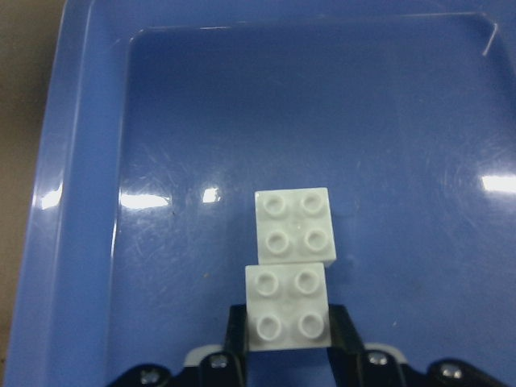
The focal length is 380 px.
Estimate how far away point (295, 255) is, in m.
0.15
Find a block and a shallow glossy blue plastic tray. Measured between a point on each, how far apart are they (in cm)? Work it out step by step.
Block: pixel (285, 294), depth ≈ 14.8 cm
Shallow glossy blue plastic tray: pixel (190, 105), depth ≈ 20.5 cm
Offset in the image plane ≈ 10.1 cm
Depth offset = 20.5 - 14.8 = 5.7 cm
Distance = √(offset in the image plane² + depth offset²) = √(10.1² + 5.7²) = 11.6 cm
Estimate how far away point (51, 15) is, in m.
0.23
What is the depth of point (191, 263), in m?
0.17
